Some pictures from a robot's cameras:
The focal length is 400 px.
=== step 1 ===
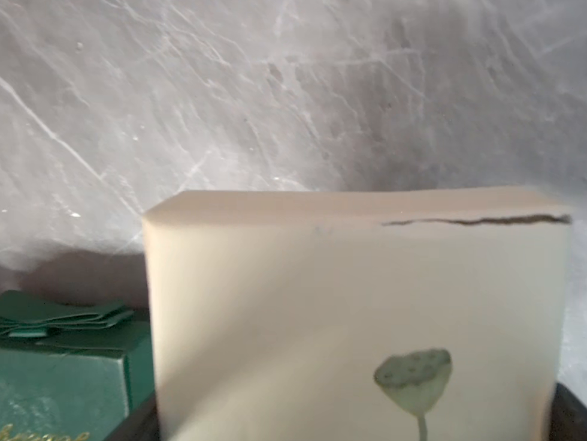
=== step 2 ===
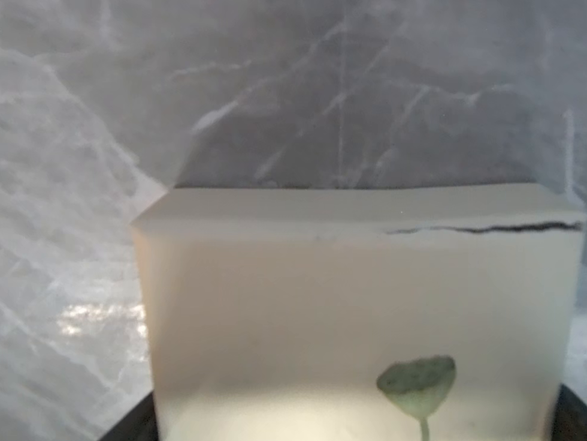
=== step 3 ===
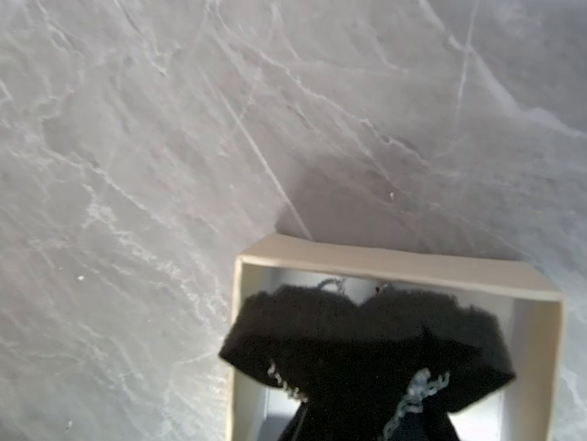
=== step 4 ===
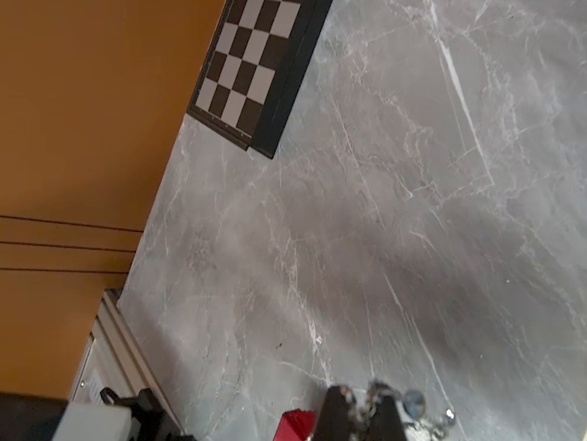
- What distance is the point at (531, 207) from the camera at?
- approximately 10.1in
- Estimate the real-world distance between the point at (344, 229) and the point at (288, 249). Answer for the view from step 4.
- approximately 3.0in
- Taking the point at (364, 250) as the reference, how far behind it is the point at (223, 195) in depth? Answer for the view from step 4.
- approximately 6.9in
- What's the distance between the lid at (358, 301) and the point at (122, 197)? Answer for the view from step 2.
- approximately 2.4in
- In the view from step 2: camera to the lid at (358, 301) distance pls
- approximately 3.2in
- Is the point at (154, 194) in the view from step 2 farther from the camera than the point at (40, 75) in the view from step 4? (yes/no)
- no
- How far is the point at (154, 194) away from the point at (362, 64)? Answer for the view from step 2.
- approximately 2.2in
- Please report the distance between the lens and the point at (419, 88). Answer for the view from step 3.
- approximately 4.8in
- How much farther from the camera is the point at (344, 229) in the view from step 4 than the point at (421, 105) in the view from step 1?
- 9.1in
